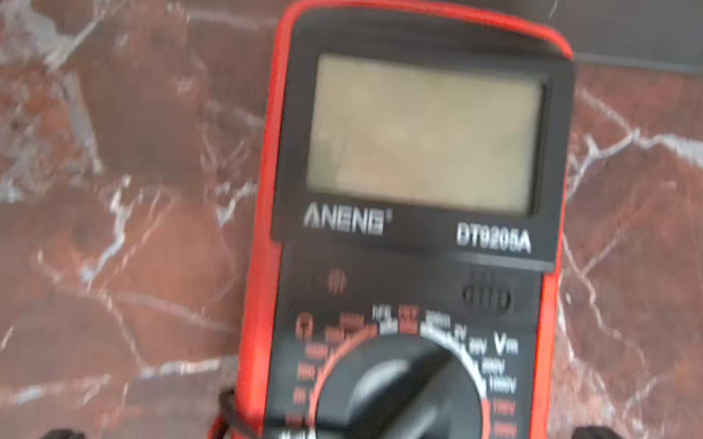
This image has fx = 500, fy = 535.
How far from the surface at <616, 408> is the surface at <342, 362>? Roughly is fine.

Looks like 11 cm.

How far apart, point to point, are the surface at <166, 222> and the surface at <35, 96>? Roughly is fine.

Roughly 6 cm in a straight line.

What's the distance to the surface at <166, 222> from the camera position? Roughly is fine.

That's 16 cm.

How far is the surface at <35, 96> from me, looking through this camera? Roughly is fine.

Depth: 15 cm.

need distance the surface at <443, 310> to the surface at <646, 144>
Roughly is fine.

That's roughly 10 cm.

